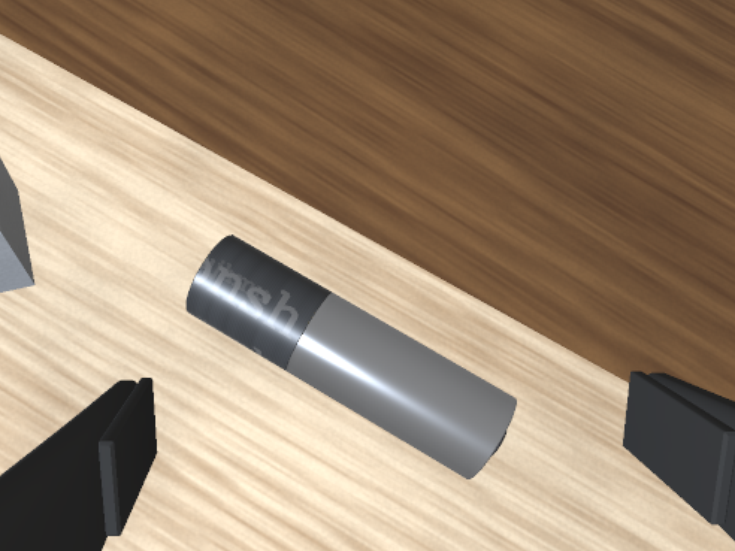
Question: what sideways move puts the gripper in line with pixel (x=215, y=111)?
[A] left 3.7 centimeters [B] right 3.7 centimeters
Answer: A

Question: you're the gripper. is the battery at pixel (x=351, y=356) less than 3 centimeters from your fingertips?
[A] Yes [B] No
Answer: A

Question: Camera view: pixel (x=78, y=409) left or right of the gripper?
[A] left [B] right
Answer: A

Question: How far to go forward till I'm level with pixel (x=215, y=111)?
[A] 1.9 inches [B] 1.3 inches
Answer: A

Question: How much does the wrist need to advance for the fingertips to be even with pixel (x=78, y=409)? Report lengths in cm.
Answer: 0.5 centimeters

